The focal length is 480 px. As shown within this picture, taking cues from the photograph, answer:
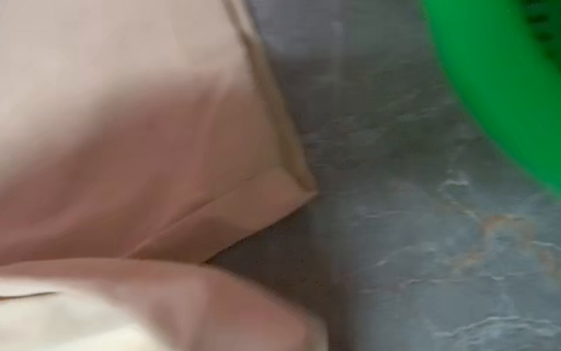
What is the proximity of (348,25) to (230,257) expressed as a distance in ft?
0.339

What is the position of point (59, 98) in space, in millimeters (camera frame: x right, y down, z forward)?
(-107, -35, 221)

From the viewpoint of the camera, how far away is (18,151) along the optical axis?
0.221 m

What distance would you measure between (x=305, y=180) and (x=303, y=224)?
0.017 meters

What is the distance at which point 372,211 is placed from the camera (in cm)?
20.3

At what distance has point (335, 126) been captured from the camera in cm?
20.7

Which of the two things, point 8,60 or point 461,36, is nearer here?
point 461,36

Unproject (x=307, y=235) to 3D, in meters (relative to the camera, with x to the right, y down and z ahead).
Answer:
(0.010, 0.024, 0.205)

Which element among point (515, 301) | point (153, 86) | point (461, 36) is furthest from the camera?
point (153, 86)

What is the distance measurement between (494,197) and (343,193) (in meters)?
0.056

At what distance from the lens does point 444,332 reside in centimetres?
19.6

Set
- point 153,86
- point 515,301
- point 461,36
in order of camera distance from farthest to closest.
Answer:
point 153,86 > point 515,301 > point 461,36

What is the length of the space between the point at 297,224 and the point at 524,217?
0.084 metres

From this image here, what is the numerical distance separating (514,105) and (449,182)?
0.096m

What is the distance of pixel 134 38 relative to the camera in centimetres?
22.0

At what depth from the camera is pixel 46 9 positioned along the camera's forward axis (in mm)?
227

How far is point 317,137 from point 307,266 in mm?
51

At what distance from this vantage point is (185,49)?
0.217 m

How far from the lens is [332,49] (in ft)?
0.690

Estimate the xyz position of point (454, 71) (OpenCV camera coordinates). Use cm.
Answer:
(3.6, -2.0, 11.2)

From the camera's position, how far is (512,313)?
7.64 inches

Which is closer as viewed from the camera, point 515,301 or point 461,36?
point 461,36

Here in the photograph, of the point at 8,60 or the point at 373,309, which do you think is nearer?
the point at 373,309
